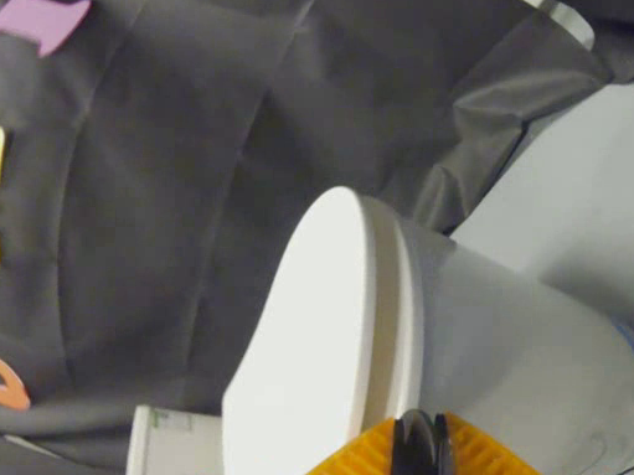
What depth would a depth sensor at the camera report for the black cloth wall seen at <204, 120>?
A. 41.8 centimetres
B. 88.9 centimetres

B. 88.9 centimetres

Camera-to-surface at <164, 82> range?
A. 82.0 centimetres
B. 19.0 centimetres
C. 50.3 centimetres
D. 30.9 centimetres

A. 82.0 centimetres

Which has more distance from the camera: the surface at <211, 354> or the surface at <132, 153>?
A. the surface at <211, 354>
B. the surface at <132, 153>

A. the surface at <211, 354>

